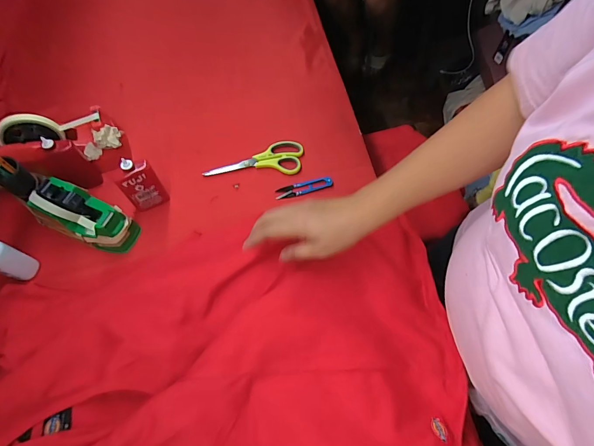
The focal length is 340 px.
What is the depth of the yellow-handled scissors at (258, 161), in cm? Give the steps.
Edge pixels: (203, 172), (300, 171)
True size parallel to the image plane ≈ 18.0 cm
Size in pixels = sqrt((300 - 203)^2 + (172 - 171)^2) = 97 px
Depth = focal length * true size / size in pixels = 340 * 18.0 / 97 = 63.1 cm
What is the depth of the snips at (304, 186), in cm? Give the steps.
Edge pixels: (275, 197), (333, 184)
True size parallel to the image plane ≈ 10.7 cm
Size in pixels = sqrt((333 - 275)^2 + (197 - 184)^2) = 59 px
Depth = focal length * true size / size in pixels = 340 * 10.7 / 59 = 61.7 cm
